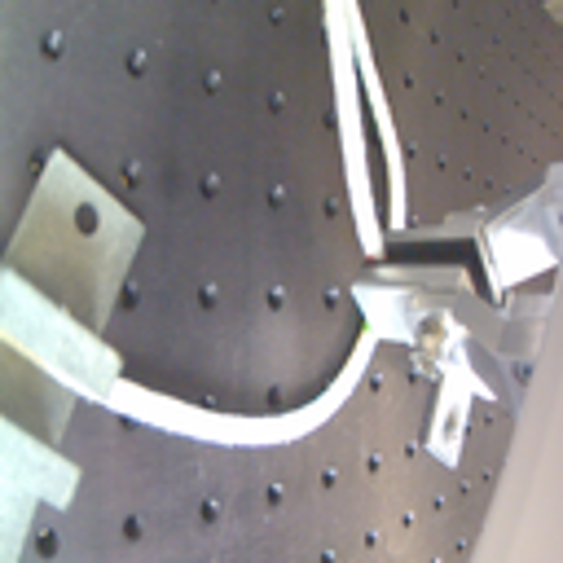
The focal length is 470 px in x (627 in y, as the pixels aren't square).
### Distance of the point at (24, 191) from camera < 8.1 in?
Yes

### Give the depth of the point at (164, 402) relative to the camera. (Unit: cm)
Approximately 11.8 cm.

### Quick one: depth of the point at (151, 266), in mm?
Its depth is about 125 mm.

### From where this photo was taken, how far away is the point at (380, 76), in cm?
Depth: 18.4 cm.

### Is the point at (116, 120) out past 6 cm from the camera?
Yes

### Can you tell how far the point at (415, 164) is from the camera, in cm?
That's 19.7 cm.

